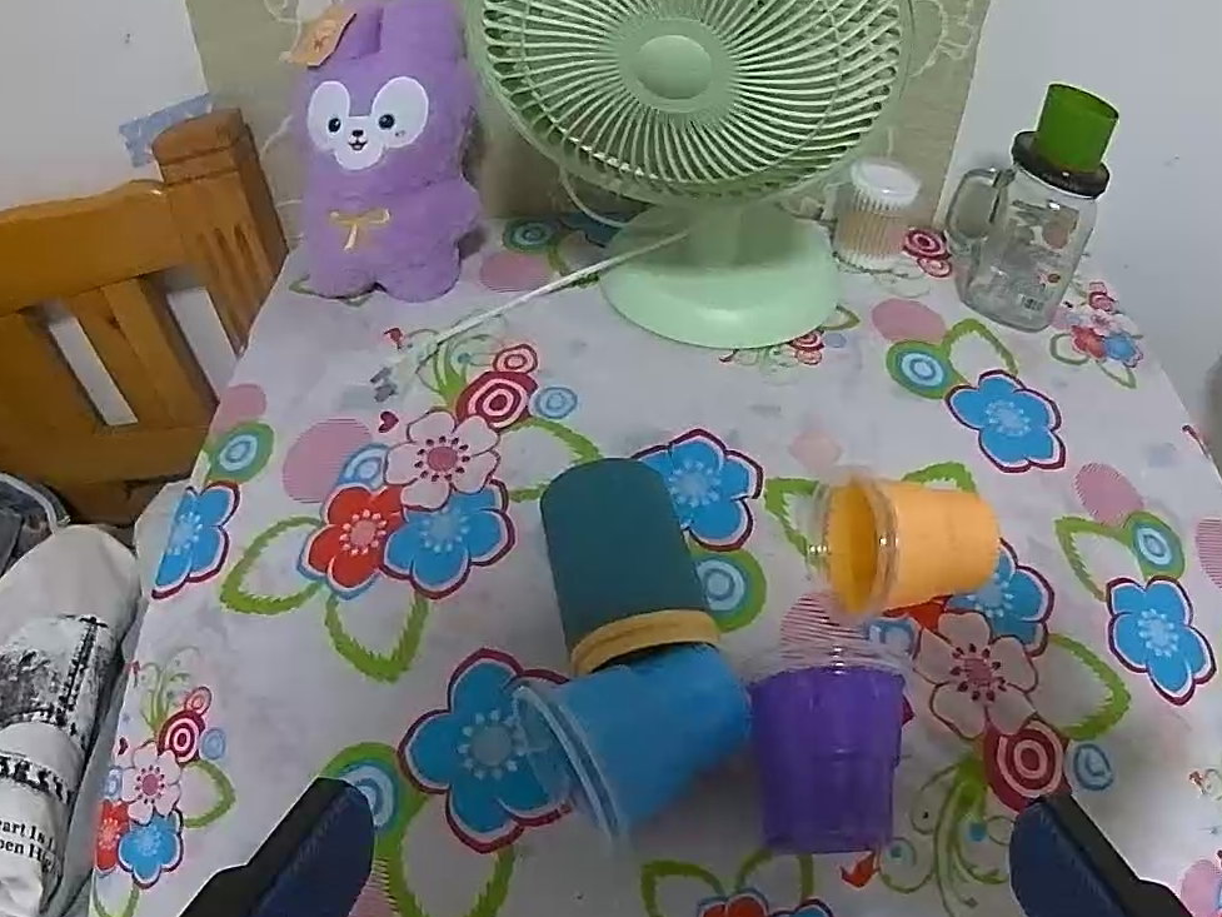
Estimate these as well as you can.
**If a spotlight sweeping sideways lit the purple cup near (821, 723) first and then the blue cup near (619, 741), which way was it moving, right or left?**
Left

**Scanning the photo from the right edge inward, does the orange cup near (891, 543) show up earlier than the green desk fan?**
Yes

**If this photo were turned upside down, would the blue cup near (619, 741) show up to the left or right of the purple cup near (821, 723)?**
Right

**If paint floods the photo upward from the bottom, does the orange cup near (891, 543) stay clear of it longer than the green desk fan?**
No

